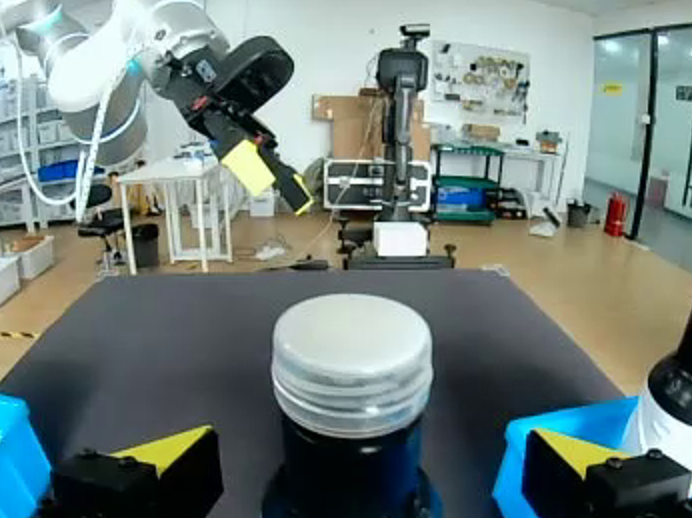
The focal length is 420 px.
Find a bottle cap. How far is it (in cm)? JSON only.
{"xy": [349, 351], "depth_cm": 9.4}
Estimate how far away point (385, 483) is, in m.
0.103
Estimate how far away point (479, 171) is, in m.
4.330
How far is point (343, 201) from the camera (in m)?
3.557
